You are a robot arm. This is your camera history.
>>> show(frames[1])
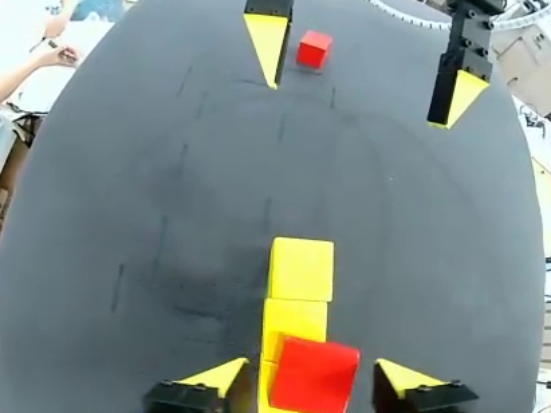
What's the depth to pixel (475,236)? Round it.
10 inches

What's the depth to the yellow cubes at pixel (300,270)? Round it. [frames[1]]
5 inches

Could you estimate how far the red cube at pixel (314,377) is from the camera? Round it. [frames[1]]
4 inches

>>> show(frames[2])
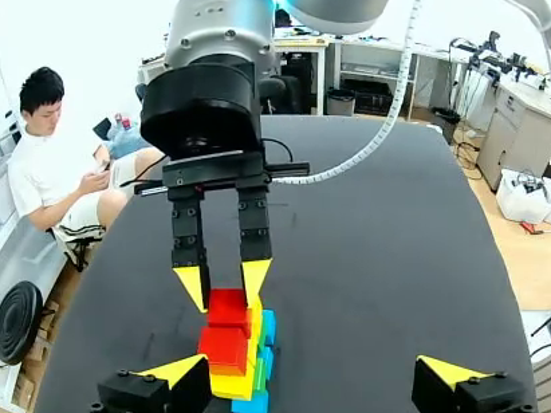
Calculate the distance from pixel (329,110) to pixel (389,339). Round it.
92 inches

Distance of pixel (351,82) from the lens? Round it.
103 inches

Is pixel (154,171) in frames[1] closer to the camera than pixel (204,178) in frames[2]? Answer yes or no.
No

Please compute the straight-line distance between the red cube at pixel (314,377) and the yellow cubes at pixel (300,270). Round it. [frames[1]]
2 inches

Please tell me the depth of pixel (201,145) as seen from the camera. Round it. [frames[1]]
10 inches

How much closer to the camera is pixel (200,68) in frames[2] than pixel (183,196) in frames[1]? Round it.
4 inches

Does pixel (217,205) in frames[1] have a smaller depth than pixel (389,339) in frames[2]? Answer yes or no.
Yes

